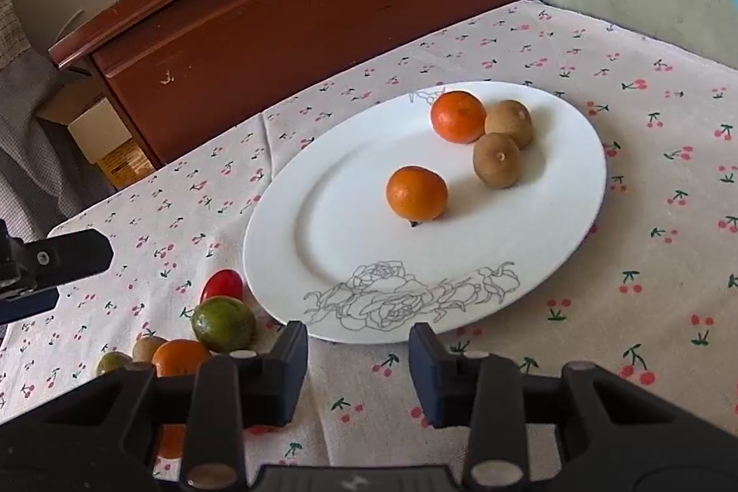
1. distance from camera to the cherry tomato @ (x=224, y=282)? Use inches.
10 inches
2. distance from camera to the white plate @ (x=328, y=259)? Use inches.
10 inches
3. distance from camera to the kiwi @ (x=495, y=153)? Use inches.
9 inches
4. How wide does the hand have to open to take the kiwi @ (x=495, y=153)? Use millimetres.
24 millimetres
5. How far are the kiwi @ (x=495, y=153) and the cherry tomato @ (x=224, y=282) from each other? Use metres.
0.16 metres
